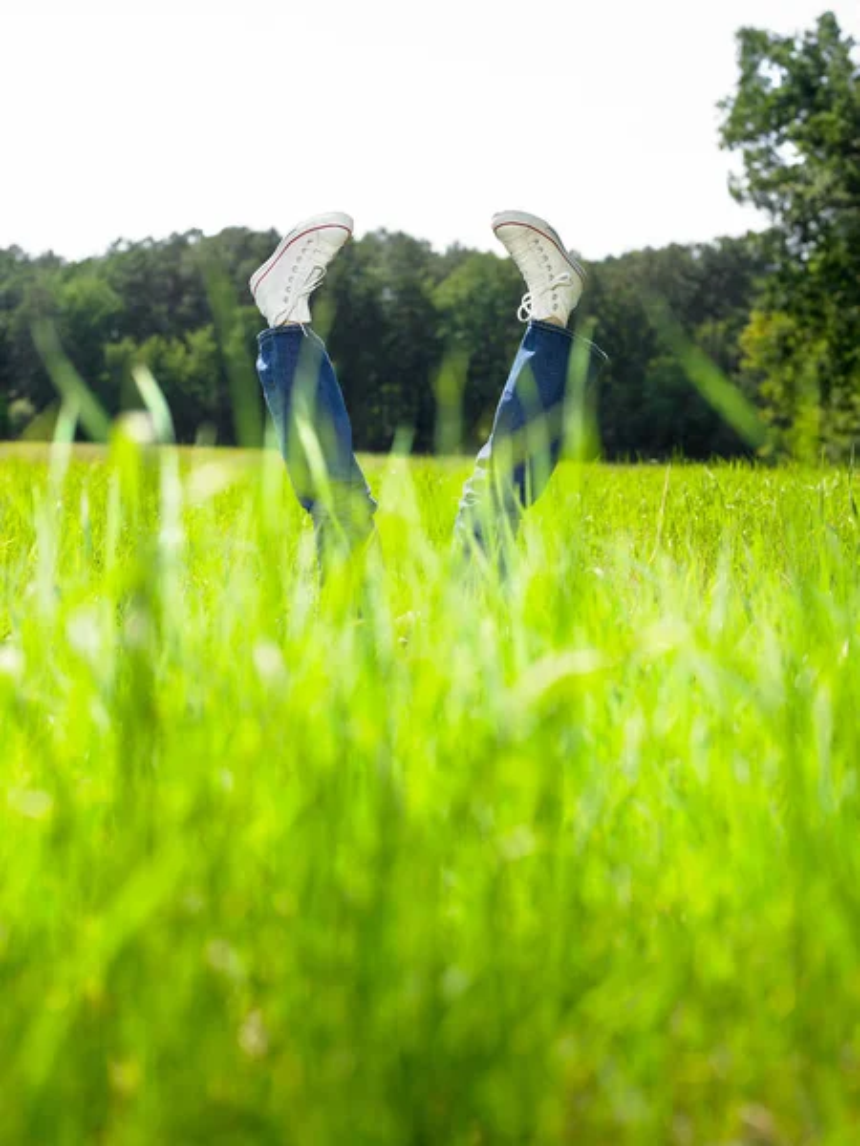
less depth (the shoe sole @ (295, 237) vs pixel (304, 973)): Pixel (304, 973)
the white sneaker @ (541, 266) z-depth: 3.05m
measured depth of pixel (782, 944): 1.70m
estimated 3D distance, the shoe sole @ (295, 237) to the white sneaker @ (541, 266): 0.42m
camera-to-pixel (377, 940) distance: 1.64m
distance from camera to pixel (48, 942): 1.67m
pixel (782, 944) to pixel (304, 973) straight line: 0.45m
